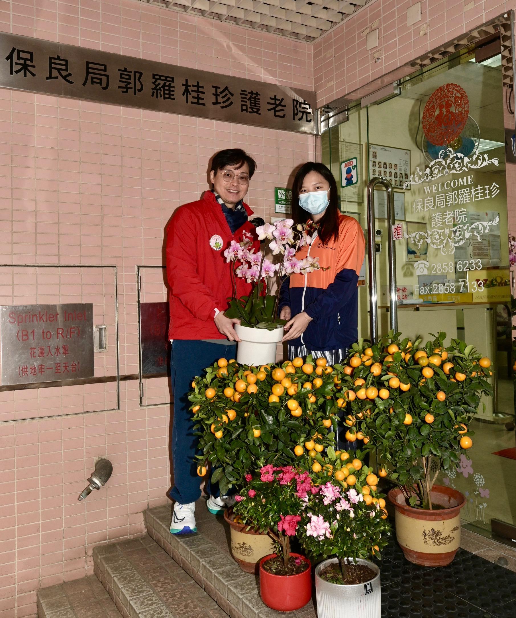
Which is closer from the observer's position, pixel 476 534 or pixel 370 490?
pixel 370 490

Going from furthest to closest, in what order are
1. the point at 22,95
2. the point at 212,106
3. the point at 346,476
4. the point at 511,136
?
the point at 212,106
the point at 22,95
the point at 511,136
the point at 346,476

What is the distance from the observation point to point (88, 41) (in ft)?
8.48

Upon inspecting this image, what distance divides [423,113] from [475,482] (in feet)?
5.84

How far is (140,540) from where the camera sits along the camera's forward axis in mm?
2605

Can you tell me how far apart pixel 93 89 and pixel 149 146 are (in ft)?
1.27

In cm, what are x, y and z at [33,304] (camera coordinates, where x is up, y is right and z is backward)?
(2, -111, -246)

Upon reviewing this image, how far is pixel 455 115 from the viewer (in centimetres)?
231

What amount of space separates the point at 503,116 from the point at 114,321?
2.07 meters

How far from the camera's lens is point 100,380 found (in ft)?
8.54

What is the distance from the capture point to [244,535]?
5.94ft

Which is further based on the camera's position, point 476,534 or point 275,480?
point 476,534

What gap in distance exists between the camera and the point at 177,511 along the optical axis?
2330mm

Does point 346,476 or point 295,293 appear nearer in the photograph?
point 346,476

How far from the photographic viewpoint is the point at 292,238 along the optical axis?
196 cm

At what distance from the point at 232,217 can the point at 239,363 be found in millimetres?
809

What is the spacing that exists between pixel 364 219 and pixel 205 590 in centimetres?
207

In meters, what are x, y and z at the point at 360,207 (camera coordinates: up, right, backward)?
(0.60, 0.60, -2.96)

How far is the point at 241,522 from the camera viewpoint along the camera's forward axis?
1828 millimetres

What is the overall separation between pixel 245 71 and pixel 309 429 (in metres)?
2.34

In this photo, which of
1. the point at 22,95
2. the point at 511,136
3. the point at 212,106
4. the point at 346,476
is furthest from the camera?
the point at 212,106

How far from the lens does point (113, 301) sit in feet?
8.68

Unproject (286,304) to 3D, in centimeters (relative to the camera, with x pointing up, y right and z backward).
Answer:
(2, 13, -238)
